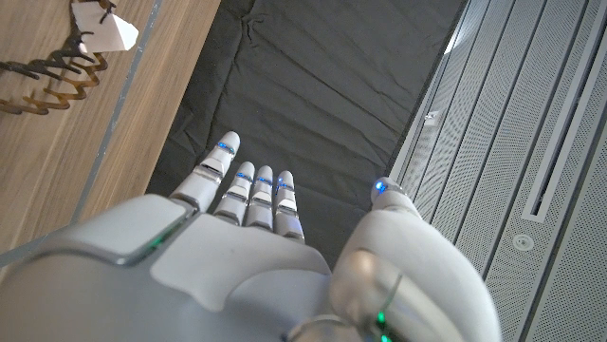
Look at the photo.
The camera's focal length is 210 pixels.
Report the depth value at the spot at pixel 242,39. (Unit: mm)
666 millimeters
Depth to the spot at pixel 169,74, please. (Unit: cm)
43.9 centimeters
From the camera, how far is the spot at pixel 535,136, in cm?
111.7 centimeters
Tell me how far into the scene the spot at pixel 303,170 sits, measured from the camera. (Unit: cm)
83.1 centimeters
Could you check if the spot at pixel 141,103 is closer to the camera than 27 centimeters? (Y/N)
N
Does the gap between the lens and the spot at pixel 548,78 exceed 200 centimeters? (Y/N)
N
